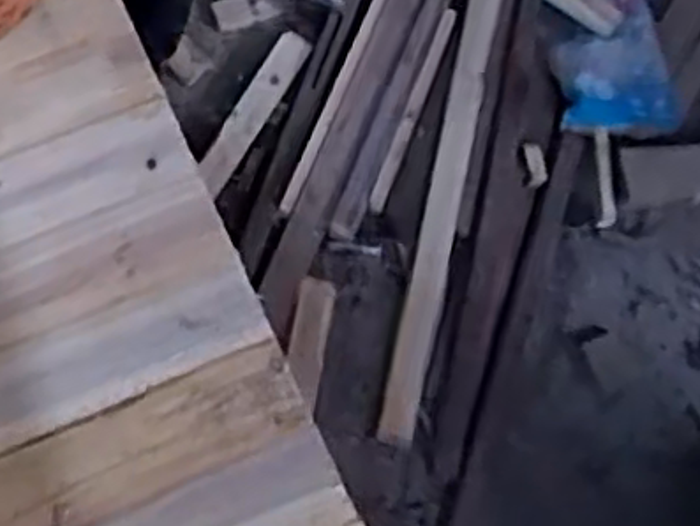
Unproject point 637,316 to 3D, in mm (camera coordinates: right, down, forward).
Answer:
(341, 62, 1359)

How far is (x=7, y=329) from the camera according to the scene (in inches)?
21.59

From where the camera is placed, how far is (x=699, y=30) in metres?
1.443

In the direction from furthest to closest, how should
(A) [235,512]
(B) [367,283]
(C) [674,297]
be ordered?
(C) [674,297], (B) [367,283], (A) [235,512]

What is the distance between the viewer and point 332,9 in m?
1.337

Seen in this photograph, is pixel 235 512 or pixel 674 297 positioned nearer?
pixel 235 512

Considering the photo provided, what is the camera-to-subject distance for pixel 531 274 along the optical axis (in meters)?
1.307

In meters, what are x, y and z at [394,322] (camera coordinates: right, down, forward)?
(0.045, 0.068, 1.236)

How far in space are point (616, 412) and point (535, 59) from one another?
45.3 cm

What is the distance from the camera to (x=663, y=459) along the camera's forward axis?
4.441 feet

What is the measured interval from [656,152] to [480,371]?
14.32 inches

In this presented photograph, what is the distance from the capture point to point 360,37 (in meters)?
1.329

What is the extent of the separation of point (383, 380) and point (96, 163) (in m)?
0.694

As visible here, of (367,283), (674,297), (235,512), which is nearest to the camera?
(235,512)

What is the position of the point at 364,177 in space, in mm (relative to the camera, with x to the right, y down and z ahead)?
(13, -107, 1282)

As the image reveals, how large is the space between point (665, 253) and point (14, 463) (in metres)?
1.066

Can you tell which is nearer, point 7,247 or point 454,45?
point 7,247

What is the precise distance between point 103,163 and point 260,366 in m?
0.147

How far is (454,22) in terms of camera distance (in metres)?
1.351

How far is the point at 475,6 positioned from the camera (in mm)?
1366

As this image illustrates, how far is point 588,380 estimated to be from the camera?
4.378ft

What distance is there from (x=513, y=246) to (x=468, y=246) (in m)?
0.060

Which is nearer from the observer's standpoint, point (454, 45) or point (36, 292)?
point (36, 292)
